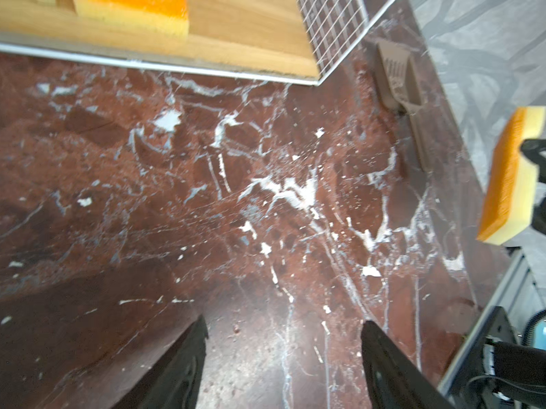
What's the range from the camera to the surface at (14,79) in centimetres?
Looks like 14.7 cm.
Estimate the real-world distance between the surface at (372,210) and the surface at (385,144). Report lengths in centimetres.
Roughly 10.6 cm in a straight line.
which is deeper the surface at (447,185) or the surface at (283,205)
The surface at (447,185) is further away.
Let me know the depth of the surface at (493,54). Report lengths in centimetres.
Roughly 45.4 cm.
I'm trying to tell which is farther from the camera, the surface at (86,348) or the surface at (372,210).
The surface at (372,210) is deeper.
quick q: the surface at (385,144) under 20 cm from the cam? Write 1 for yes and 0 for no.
0
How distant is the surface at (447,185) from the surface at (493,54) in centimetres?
Looks like 30.8 cm.
